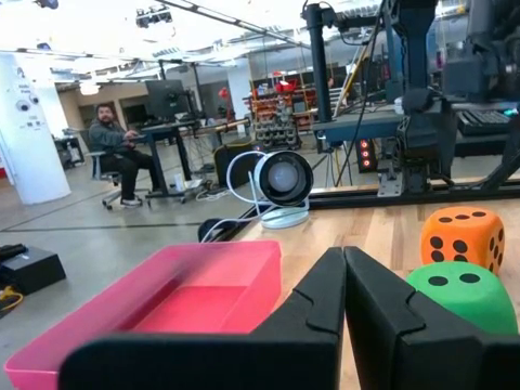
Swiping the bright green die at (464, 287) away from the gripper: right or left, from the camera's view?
right
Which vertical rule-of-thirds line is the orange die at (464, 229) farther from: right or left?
left
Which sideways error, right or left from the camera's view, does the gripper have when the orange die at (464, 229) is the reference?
left
